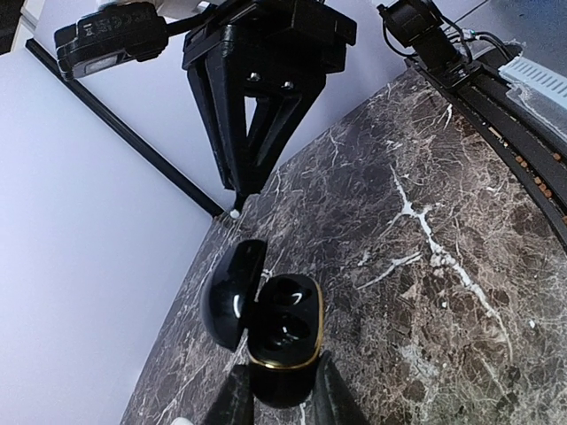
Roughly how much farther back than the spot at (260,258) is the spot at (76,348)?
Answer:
15.4 inches
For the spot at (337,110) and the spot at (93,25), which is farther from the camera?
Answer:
The spot at (337,110)
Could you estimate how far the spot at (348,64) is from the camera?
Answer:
25.8 inches
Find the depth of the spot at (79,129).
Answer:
29.6 inches
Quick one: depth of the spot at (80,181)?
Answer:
27.1 inches
